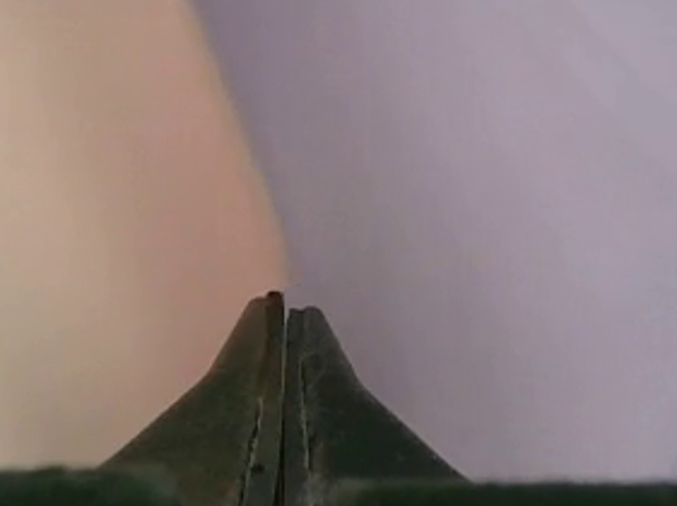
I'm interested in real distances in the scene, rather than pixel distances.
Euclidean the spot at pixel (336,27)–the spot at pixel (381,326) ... 7.2 centimetres
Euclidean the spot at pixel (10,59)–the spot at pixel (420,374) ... 11.3 centimetres
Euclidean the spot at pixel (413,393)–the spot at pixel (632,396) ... 6.7 centimetres
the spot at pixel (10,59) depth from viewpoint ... 18.7 centimetres
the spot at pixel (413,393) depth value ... 21.9 centimetres
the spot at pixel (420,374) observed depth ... 22.1 centimetres
